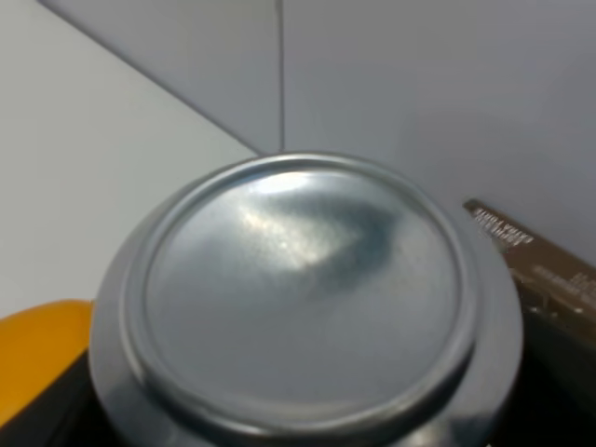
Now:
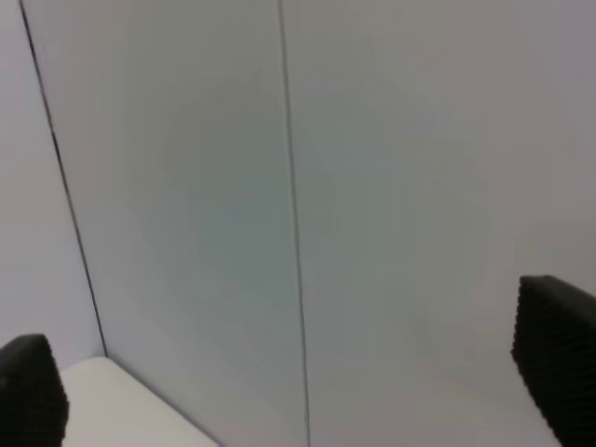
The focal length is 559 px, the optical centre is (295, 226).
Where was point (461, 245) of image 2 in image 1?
out of view
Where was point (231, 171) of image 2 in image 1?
out of view
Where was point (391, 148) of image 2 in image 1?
out of view
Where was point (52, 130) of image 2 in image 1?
out of view
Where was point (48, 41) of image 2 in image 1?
out of view
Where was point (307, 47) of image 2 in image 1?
out of view
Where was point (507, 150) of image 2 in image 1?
out of view
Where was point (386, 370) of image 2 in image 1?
out of view
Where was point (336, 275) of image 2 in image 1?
out of view
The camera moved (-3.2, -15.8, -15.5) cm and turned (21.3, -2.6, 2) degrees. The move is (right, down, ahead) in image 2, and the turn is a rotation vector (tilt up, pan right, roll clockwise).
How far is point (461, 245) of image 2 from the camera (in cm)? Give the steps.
Match in image 1: out of view, so can't triangulate
Depth by eye ≈ 31.2 cm
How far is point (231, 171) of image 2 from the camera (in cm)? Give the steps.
Match in image 1: out of view, so can't triangulate
Depth by eye ≈ 43.9 cm
